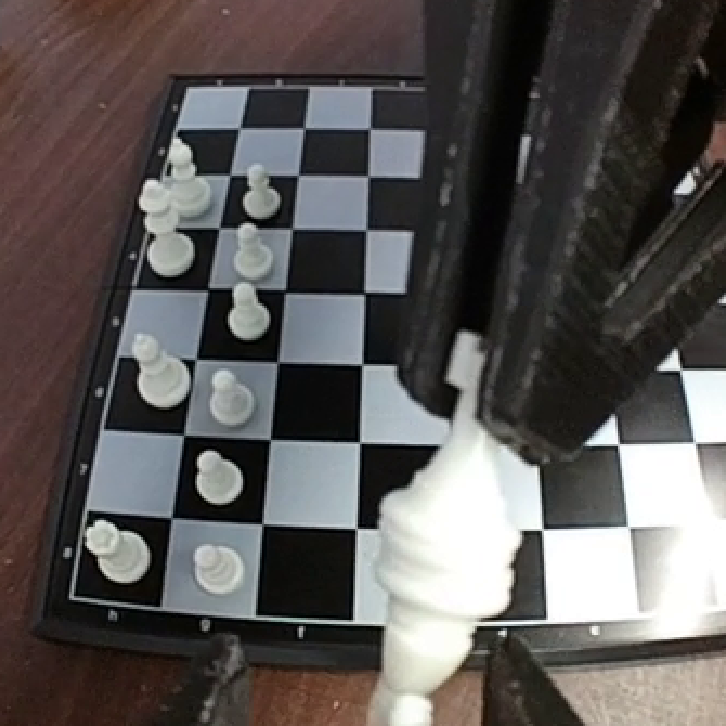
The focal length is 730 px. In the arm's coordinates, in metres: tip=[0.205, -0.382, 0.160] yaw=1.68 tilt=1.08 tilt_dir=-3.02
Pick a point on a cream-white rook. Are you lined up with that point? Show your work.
Cream-white rook: pixel (170, 250)
Going straight down, the gripper lands at: (367, 668)
Gap right in the image ≈ -0.083 m
Gap up in the image ≈ 0.176 m
Image right, in the arm's axes = (cos(yaw), sin(yaw)) = (cos(1.68), sin(1.68)) = (-0.109, 0.994)
Image up, in the arm's axes = (-sin(yaw), cos(yaw)) = (-0.994, -0.109)
Move = gap right × image right + gap up × image up = -0.083 × (-0.109, 0.994) + 0.176 × (-0.994, -0.109) = (-0.166, -0.102) m
Target = tip + move = (0.205, -0.382) + (-0.166, -0.102) = (0.039, -0.484) m
Length of the move = √((-0.166)² + (-0.102)²) = 0.195 m
Lined up (within 0.02 m)? 0.195 ≥ 0.02, so no
